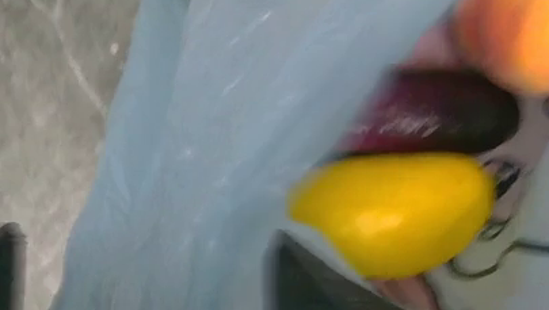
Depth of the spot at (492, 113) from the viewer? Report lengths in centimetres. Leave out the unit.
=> 31.5
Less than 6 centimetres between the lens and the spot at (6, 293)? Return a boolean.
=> False
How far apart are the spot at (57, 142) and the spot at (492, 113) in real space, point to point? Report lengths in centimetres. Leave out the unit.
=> 22.6
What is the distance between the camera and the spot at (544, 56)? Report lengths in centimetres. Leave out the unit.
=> 28.6
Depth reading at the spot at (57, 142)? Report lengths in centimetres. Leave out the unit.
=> 30.7
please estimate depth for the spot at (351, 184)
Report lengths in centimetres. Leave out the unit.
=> 29.3
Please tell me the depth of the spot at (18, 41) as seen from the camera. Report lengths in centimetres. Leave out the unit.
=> 29.9
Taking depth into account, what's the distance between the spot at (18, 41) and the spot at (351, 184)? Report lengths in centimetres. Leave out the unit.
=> 19.0
